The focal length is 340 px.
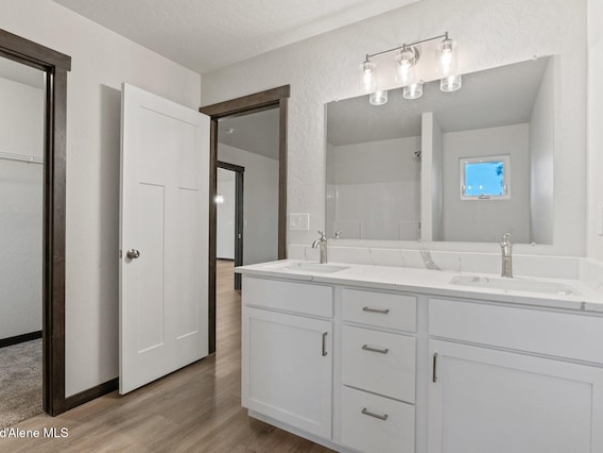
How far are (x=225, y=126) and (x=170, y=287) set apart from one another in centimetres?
243

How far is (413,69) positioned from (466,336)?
57.9 inches

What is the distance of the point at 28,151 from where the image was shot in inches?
129

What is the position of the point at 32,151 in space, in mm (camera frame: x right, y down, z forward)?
(-2640, -734, 3316)

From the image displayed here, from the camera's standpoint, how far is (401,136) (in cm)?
203

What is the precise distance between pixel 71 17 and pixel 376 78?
1.90m

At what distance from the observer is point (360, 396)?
1544 mm

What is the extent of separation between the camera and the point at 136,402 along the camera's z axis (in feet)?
7.00

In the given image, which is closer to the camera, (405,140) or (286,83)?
(405,140)

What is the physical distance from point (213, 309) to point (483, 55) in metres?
2.63

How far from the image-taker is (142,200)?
2314 millimetres

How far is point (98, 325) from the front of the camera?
88.5 inches

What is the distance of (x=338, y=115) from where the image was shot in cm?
221

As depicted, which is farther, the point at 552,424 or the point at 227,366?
the point at 227,366

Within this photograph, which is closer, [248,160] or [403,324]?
[403,324]

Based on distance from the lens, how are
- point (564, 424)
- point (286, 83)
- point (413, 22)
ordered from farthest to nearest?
1. point (286, 83)
2. point (413, 22)
3. point (564, 424)

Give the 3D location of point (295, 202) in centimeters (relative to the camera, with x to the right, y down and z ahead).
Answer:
(-4, -17, 239)

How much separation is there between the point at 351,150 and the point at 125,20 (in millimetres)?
1664

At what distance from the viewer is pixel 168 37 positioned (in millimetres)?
2363

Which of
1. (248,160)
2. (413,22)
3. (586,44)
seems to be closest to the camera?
(586,44)

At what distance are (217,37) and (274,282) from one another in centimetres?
175

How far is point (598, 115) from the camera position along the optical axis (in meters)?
1.41

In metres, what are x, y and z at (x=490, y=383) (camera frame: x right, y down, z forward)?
(0.71, 0.59, 1.27)
